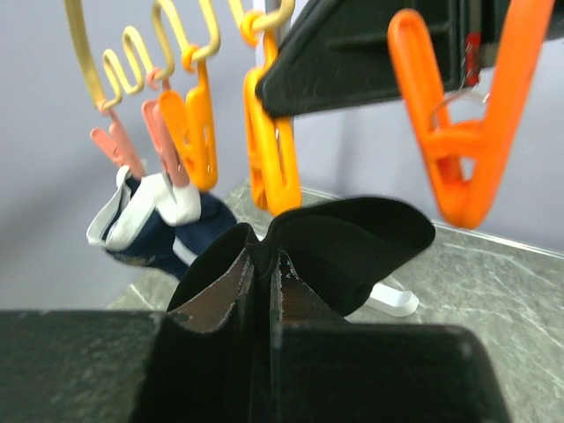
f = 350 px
Which one is less deep in the scene, the spot at pixel column 341, row 70 or the spot at pixel column 531, row 374? -> spot at pixel column 341, row 70
Work out how far the spot at pixel column 380, row 247 is from the camera's viewpoint. [centimeters] Digits only. -> 16.3
From this vantage point, how far off is the spot at pixel column 35, row 202? [centimeters] Digits only. -> 35.1
Tell me the distance from the camera to the spot at pixel column 282, row 219. [centimeters] Digits only. -> 13.7
Between the spot at pixel column 406, row 228 and the spot at pixel column 169, row 268, what's closest to the camera? -> spot at pixel column 406, row 228
Q: distance between the spot at pixel column 380, row 247 and the spot at pixel column 531, row 374? [centimeters] Digits only. -> 36.0
Estimate how far the spot at pixel column 35, row 202 lies from the spot at pixel column 282, row 219 in the physical scene. [centimeters] Digits only. -> 33.2
What's the as-the-crow-flies distance from the spot at pixel column 341, row 70 to the spot at pixel column 169, row 268? [centimeters] Digits only. -> 19.9
